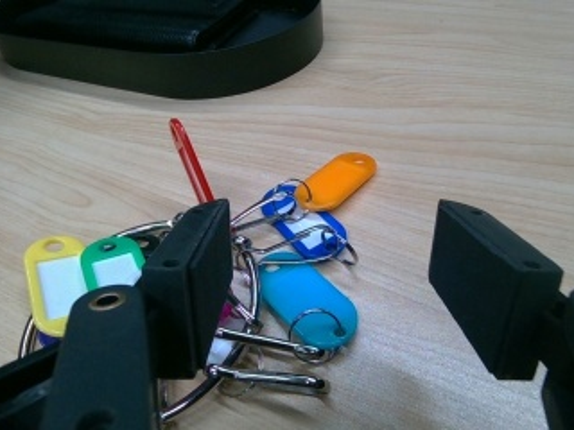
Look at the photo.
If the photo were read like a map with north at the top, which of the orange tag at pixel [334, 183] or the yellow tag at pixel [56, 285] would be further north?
the orange tag

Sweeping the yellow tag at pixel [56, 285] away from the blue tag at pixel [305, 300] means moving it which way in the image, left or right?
left

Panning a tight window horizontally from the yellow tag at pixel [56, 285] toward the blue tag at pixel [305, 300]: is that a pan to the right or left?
right

